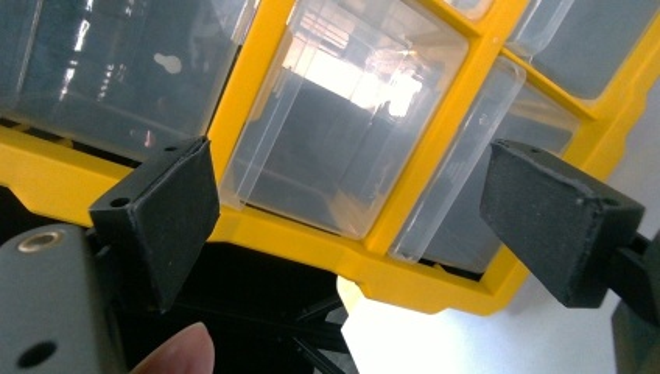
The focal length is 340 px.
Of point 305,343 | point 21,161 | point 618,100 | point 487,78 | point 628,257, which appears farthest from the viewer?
point 305,343

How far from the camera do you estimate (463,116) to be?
165mm

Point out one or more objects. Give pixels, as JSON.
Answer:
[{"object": "clear drawer", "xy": [343, 133]}]

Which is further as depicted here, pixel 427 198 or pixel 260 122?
pixel 427 198

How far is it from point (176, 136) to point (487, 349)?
0.231 metres

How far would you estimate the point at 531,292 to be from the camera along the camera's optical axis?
0.214 meters

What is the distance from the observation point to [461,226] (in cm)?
19.8

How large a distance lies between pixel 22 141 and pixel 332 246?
0.428 feet

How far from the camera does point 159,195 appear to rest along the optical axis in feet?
0.241

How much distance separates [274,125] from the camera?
0.468 feet

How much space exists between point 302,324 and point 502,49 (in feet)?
4.269

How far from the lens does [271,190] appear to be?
15.6 cm

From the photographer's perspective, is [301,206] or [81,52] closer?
[81,52]

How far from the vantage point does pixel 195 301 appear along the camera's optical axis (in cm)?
111.6

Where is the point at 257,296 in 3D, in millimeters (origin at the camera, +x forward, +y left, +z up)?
(1263, 271, -410)

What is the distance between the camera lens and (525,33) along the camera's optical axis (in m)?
0.157

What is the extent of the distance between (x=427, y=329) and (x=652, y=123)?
20.3 cm

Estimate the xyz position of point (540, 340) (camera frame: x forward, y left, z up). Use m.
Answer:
(0.200, -0.126, -0.091)
